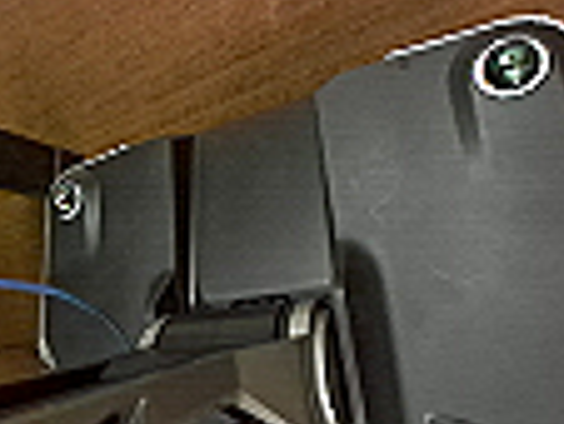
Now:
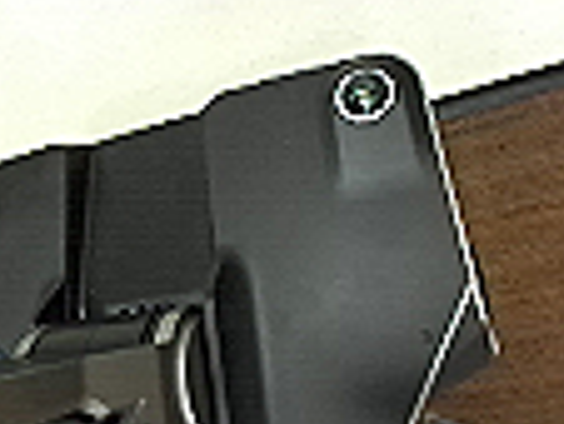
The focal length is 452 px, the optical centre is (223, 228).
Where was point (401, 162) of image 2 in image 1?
[558, 139]
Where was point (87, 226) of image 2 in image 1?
[194, 218]
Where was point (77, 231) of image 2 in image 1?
[186, 224]
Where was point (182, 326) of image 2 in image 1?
[315, 321]
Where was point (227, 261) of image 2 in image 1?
[351, 253]
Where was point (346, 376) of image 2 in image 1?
[499, 376]
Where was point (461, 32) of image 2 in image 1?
out of view
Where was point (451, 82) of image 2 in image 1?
out of view
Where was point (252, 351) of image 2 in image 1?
[386, 347]
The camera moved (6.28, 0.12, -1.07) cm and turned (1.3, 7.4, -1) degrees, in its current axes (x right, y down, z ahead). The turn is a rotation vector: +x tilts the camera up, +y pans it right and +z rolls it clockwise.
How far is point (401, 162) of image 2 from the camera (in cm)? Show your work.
In image 1: (558, 139)
Lens distortion: small
With the camera's turn undone = (558, 139) rotated by (-1.3, -7.4, 1) degrees = (475, 161)
Parallax in x = 475 - 401 = 74 px
Pixels from centre = 475 - 223 = 252 px
Depth = (focal length · move right - pixels from centre · move ahead) / parallax = (452 · 6.28 - 252 · (-1.07)) / 74 = (2838.56 - (-269.64)) / 74 = 3108.2 / 74 = 42.0 cm
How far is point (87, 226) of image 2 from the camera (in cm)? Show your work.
In image 1: (194, 218)
Lens distortion: small
With the camera's turn undone = (194, 218) rotated by (-1.3, -7.4, 1) degrees = (135, 227)
Parallax in x = 135 - 87 = 48 px
Pixels from centre = 135 - 223 = -88 px
Depth = (focal length · move right - pixels from centre · move ahead) / parallax = (452 · 6.28 - (-88) · (-1.07)) / 48 = (2838.56 - 94.16) / 48 = 2744.4 / 48 = 57.2 cm
